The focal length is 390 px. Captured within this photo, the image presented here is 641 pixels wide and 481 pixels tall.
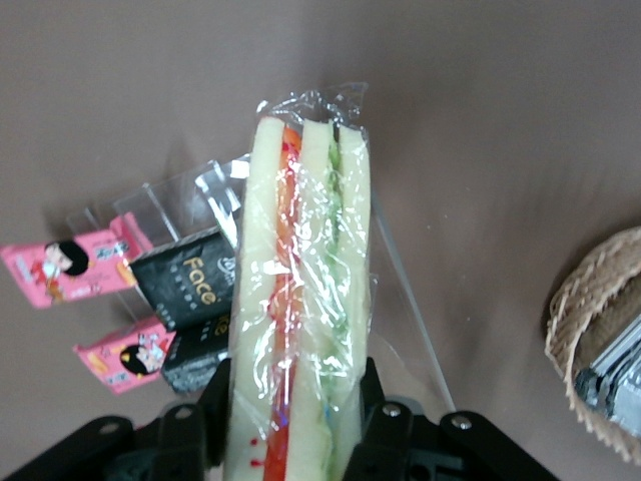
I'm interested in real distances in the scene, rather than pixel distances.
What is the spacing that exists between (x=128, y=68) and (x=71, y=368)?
31.9 cm

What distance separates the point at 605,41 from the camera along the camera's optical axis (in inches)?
11.82

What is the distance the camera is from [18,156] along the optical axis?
1.091ft

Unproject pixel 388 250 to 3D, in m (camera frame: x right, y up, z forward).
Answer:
(0.059, -0.008, 0.363)

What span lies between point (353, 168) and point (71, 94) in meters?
0.293

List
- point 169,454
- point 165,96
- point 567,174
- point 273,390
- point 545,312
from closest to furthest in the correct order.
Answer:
point 169,454 < point 273,390 < point 165,96 < point 567,174 < point 545,312

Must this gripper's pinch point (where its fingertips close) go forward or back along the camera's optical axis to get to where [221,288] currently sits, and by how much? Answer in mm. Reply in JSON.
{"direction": "forward", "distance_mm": 86}

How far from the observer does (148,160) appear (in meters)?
0.333

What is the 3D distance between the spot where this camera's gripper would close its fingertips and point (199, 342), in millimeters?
110

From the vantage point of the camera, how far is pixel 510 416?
0.439 m

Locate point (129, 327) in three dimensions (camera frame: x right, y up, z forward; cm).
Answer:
(-17.4, -7.7, 34.2)

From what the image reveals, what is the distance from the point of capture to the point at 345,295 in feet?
0.427

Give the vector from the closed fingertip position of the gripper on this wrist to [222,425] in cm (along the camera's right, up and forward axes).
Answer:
(-2.3, -0.6, -3.1)

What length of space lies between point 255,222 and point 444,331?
0.318 m

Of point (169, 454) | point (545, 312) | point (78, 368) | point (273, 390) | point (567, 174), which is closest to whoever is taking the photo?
point (169, 454)

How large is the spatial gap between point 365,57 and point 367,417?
0.909ft

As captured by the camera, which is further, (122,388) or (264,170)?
(122,388)

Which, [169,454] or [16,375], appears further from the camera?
[16,375]

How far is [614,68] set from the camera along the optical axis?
307 mm

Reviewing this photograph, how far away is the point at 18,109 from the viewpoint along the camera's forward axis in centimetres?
31.9

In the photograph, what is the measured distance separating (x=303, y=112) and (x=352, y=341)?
239 millimetres

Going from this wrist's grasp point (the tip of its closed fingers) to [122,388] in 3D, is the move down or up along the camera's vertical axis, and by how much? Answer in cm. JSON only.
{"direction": "down", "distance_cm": 7.8}

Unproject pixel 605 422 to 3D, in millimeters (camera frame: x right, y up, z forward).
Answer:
(263, -170, 359)

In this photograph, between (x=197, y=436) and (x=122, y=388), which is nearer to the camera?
(x=197, y=436)

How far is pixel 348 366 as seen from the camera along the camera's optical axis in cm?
12.5

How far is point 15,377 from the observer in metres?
0.420

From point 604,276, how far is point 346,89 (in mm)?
265
